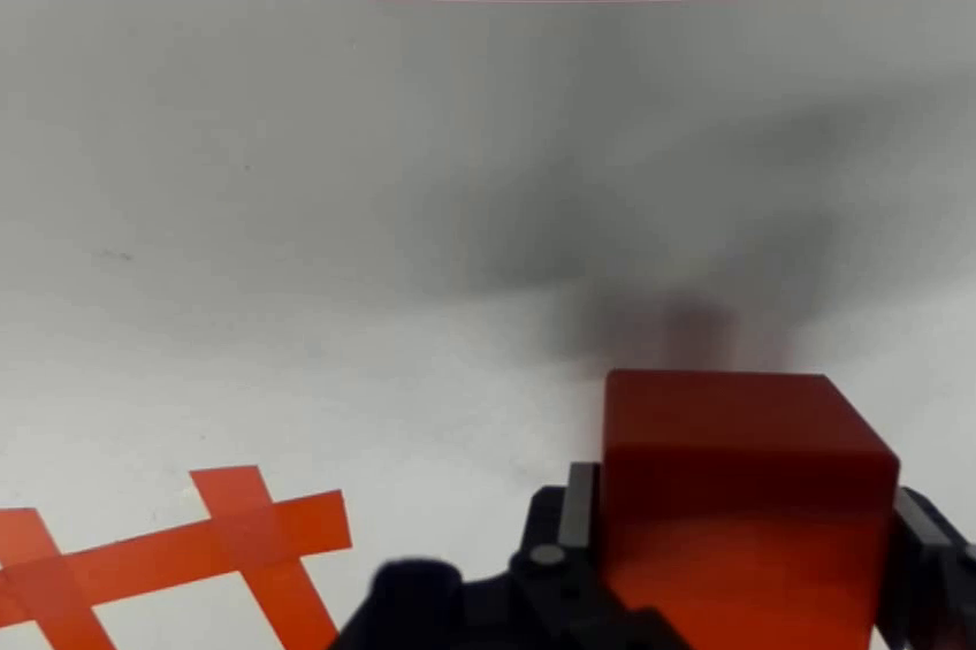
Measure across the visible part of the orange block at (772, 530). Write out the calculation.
Actual size: about 5.1 cm
Endpoints: (599, 520), (889, 537)
Apparent size = sqrt((889 - 599)^2 + (537 - 520)^2) = 290 px
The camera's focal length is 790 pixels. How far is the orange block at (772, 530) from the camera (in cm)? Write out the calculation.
Depth = focal length * actual size / apparent size = 790 * 5.1 / 290 = 13.9 cm
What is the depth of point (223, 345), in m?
0.20
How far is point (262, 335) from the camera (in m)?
0.20
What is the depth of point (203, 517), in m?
0.22
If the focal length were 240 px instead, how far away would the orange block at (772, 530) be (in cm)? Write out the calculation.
Depth = focal length * actual size / apparent size = 240 * 5.1 / 290 = 4.2 cm
